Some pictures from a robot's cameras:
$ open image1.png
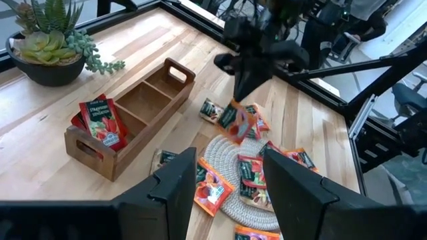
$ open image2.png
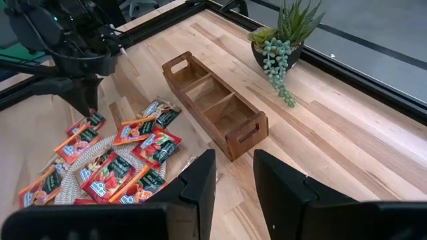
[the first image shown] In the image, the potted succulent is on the left.
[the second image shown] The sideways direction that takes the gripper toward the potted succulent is right.
